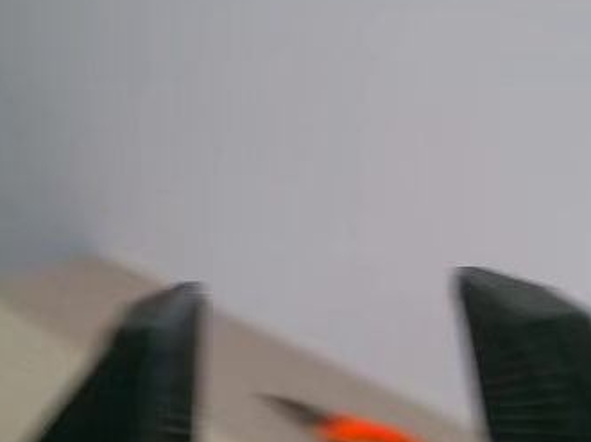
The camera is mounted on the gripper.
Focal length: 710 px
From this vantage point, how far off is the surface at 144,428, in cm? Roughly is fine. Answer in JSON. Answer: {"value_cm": 7}
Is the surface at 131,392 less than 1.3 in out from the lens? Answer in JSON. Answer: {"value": false}
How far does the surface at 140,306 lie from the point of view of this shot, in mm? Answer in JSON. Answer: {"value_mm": 87}
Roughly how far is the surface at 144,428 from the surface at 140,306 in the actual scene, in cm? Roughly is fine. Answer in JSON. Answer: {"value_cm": 2}
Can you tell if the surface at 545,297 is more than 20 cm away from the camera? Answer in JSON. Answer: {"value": false}
